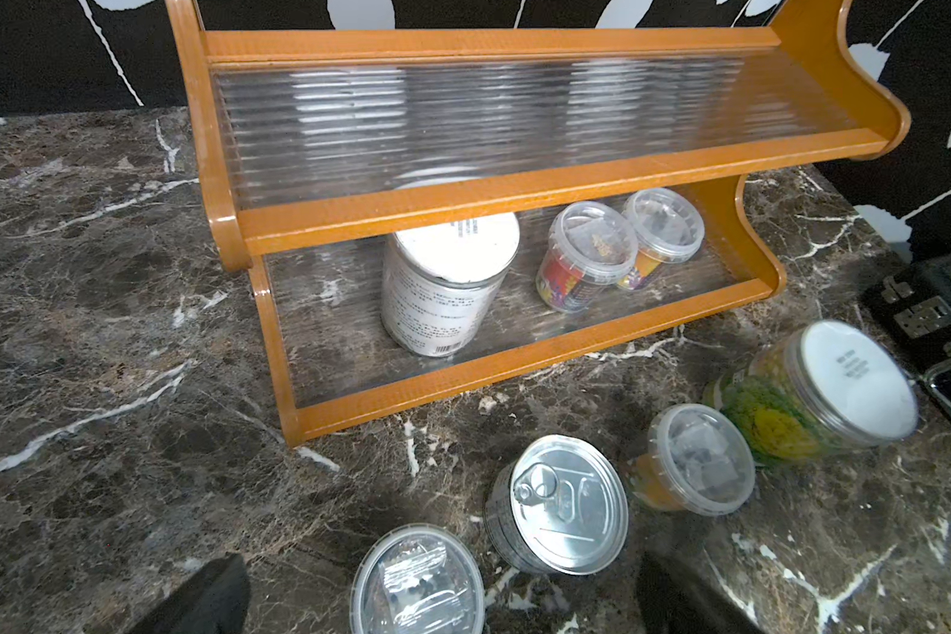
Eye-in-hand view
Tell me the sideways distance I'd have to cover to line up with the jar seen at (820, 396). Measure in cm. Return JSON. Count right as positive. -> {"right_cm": 25.2}
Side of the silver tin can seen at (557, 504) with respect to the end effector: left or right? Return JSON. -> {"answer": "right"}
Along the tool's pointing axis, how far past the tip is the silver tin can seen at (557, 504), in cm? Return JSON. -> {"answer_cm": 11.7}
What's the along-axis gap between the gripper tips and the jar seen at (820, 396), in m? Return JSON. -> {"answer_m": 0.166}
